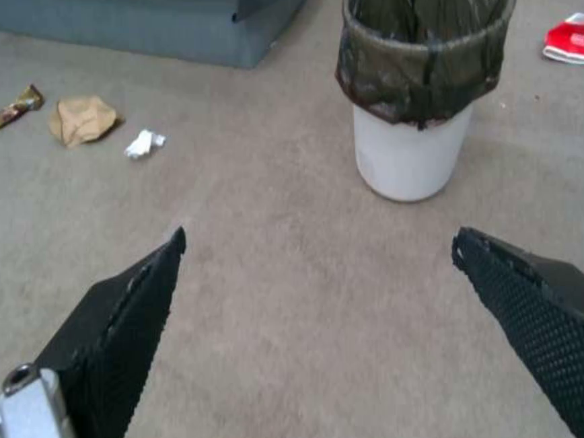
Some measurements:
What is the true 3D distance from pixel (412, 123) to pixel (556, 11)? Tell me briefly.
The distance from pixel (412, 123) to pixel (556, 11) is 83.7 cm.

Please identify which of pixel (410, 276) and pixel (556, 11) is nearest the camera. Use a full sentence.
Measured from the camera, the closer of pixel (410, 276) and pixel (556, 11) is pixel (410, 276).

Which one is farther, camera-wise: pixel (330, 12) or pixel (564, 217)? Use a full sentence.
Comparing how far pixel (330, 12) and pixel (564, 217) are from the camera, the farther is pixel (330, 12).

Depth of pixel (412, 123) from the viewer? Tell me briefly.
The z-distance from the camera to pixel (412, 123) is 54.5 cm.

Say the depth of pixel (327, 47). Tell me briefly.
The image puts pixel (327, 47) at a depth of 105.5 cm.

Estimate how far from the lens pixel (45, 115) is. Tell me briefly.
The distance between the lens and pixel (45, 115) is 105.4 cm.

